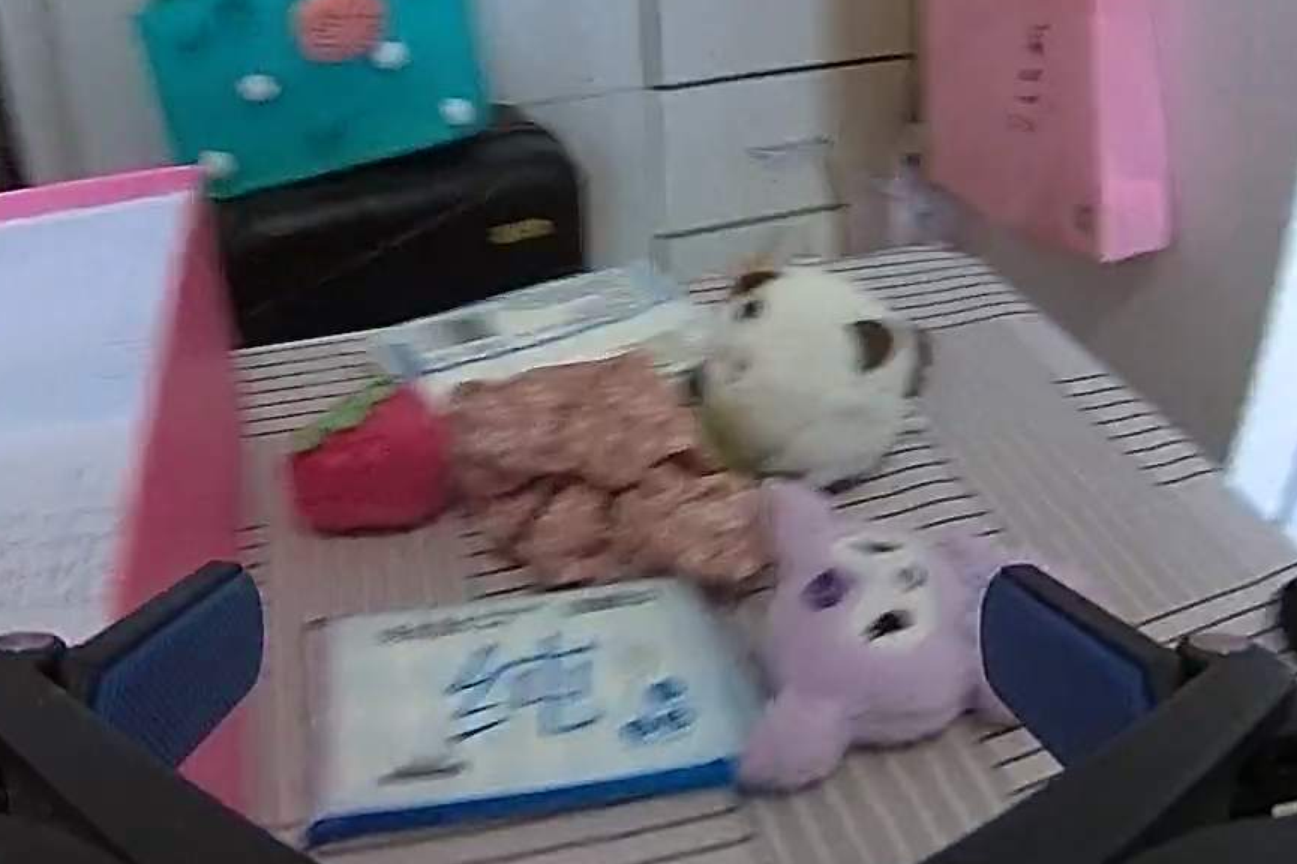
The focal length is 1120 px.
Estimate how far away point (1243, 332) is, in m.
0.801
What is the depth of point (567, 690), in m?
0.290
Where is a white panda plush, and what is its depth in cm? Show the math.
Pixel: (810, 372)
Endpoints: (710, 334), (902, 422)
Size in pixels = √((902 - 710)² + (422 - 334)²) = 211 px
Real size ≈ 7.2 cm
Distance from the camera = focal length · real size / size in pixels = 1120 · 7.2 / 211 = 38.2 cm
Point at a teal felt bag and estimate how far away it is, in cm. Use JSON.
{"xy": [302, 48], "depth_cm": 89.1}
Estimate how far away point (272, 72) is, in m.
0.903
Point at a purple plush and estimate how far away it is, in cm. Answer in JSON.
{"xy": [876, 609], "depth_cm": 28.3}
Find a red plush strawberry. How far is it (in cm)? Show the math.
Pixel: (368, 467)
Endpoints: (364, 391), (372, 532)
Size in pixels = √((372 - 364)² + (532 - 391)²) = 141 px
Real size ≈ 4.8 cm
Distance from the camera = focal length · real size / size in pixels = 1120 · 4.8 / 141 = 38.1 cm
